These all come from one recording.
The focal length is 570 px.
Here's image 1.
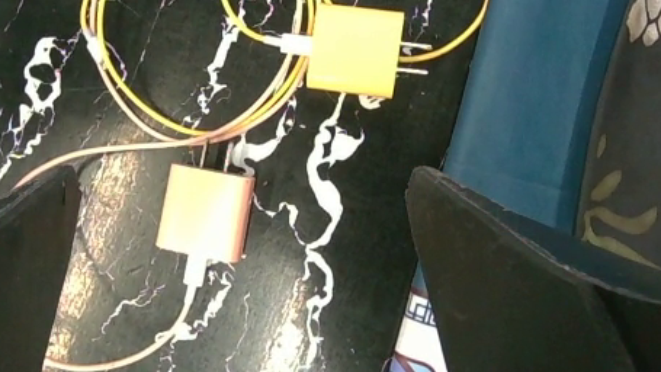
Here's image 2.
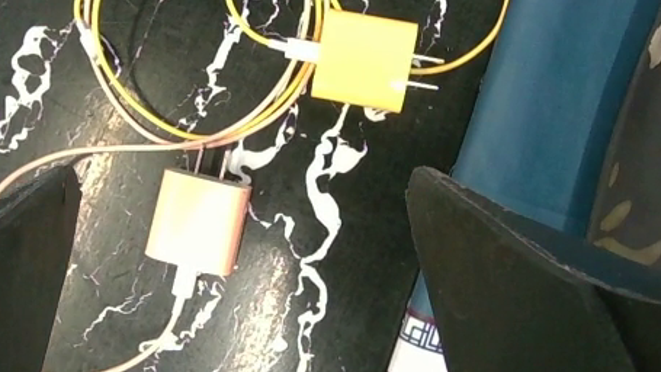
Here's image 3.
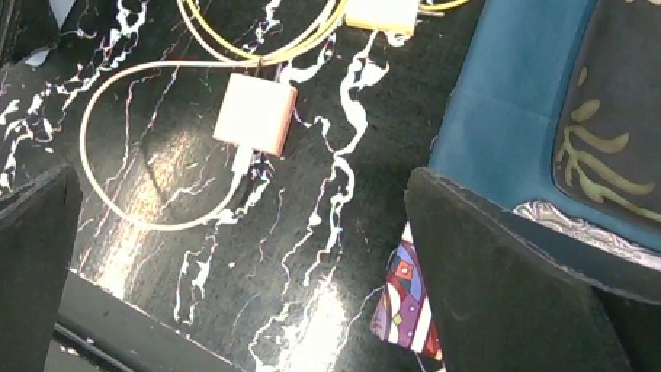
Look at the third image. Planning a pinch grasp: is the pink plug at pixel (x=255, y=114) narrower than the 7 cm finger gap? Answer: yes
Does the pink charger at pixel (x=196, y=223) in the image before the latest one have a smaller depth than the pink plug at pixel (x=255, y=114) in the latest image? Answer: yes
